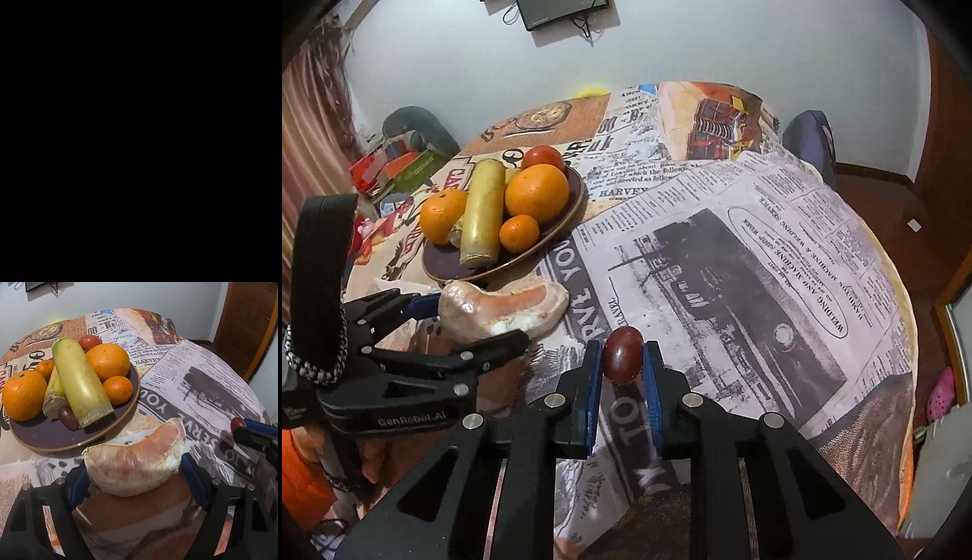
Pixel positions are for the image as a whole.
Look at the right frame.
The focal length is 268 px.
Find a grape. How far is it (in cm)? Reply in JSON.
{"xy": [623, 354], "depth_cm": 11.6}
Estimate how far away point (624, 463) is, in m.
0.12
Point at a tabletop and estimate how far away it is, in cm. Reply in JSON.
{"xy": [757, 267], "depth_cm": 16.6}
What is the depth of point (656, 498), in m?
0.10
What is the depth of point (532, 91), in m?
1.03
